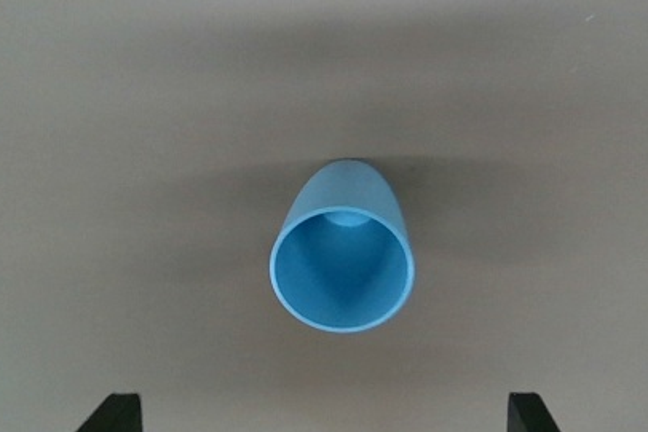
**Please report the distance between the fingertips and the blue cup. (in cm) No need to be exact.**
25 centimeters

